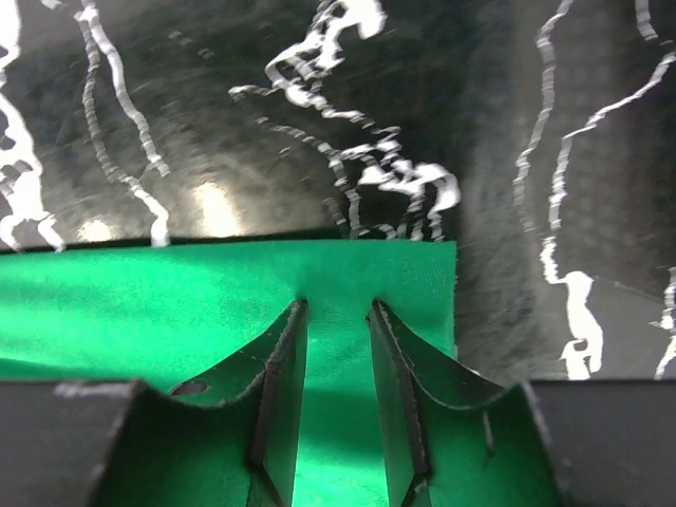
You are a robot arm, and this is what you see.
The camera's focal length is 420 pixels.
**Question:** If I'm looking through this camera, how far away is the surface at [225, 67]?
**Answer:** 0.121 m

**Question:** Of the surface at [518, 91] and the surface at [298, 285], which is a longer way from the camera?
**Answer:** the surface at [298, 285]

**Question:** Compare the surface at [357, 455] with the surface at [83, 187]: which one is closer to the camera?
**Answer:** the surface at [83, 187]

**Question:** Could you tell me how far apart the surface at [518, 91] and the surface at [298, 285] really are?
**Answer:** 0.092 m

